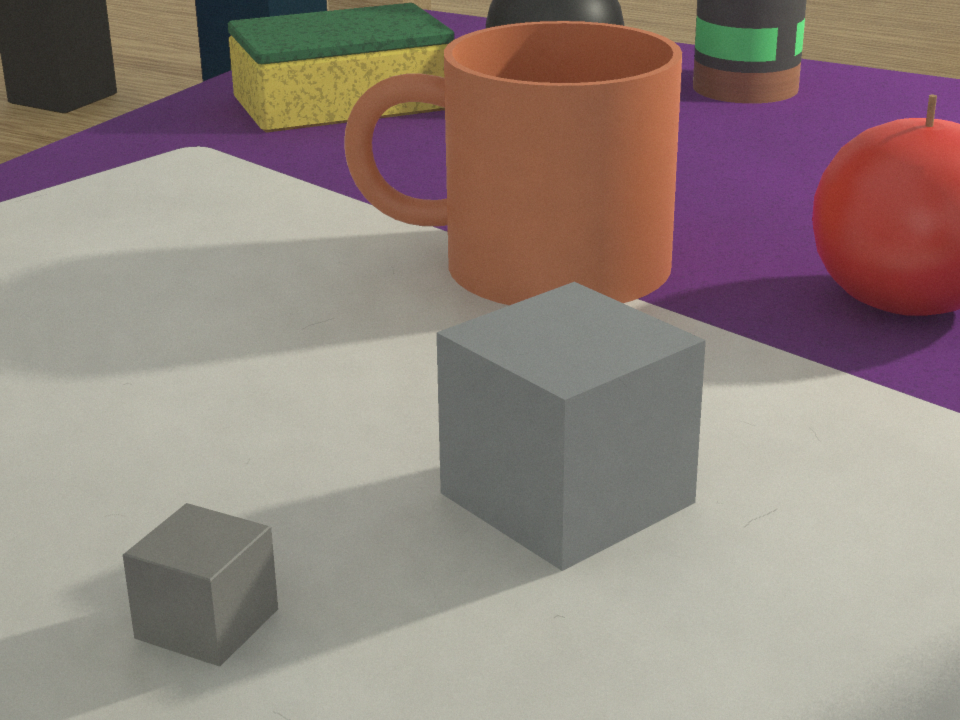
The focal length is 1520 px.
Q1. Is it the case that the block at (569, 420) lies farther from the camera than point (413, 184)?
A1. No

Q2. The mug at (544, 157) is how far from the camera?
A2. Approx. 19.6 inches

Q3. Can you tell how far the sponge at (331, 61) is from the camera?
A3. Approx. 27.4 inches

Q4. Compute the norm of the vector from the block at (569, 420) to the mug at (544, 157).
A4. Approx. 6.1 inches

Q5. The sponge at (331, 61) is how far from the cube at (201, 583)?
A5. Approx. 15.8 inches

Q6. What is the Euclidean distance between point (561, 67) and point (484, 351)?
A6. Approx. 8.3 inches

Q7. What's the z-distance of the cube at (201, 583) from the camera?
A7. Approx. 13.5 inches

